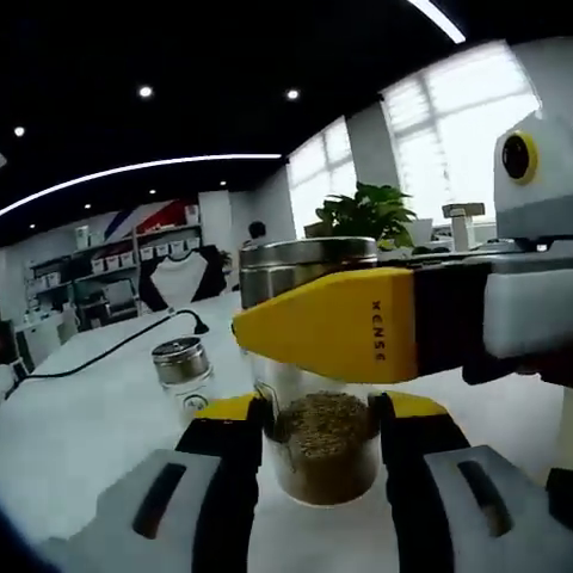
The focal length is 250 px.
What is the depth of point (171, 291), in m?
1.055
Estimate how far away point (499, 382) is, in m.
0.175
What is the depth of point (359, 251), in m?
0.080
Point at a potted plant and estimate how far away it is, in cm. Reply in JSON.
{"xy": [365, 215], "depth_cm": 86.2}
